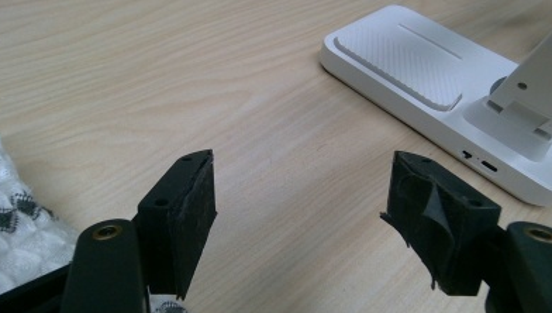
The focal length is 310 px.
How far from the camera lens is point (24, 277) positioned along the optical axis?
94mm

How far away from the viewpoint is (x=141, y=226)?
0.07 metres

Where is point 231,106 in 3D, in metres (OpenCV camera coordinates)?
(-0.027, -0.031, 0.188)

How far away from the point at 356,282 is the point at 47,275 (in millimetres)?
113

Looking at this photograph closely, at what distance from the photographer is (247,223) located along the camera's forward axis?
14.4 centimetres

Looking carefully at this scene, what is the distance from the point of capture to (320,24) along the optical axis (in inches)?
10.21

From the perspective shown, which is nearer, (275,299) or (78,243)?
(78,243)

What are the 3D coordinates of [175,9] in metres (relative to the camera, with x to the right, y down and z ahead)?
(-0.081, -0.118, 0.245)

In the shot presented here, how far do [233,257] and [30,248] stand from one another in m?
0.07

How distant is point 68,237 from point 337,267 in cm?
10.9

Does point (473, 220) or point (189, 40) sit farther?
point (189, 40)

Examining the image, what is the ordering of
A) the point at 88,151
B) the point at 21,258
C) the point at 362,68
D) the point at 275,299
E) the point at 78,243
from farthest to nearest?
the point at 362,68
the point at 88,151
the point at 275,299
the point at 21,258
the point at 78,243

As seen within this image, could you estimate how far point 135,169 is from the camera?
0.502 ft

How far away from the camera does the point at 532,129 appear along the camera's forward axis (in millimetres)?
164

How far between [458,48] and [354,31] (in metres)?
0.08

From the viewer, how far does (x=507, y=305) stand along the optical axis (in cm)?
6.1

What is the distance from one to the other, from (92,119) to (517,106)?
0.23 metres

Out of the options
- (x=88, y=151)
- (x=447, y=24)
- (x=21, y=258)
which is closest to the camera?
(x=21, y=258)

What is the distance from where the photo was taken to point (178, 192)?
0.07m

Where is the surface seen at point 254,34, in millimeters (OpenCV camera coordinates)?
(-17, -95, 238)

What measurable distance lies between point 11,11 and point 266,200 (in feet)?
0.76

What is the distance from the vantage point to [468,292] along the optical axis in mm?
72

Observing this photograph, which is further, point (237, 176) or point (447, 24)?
point (447, 24)
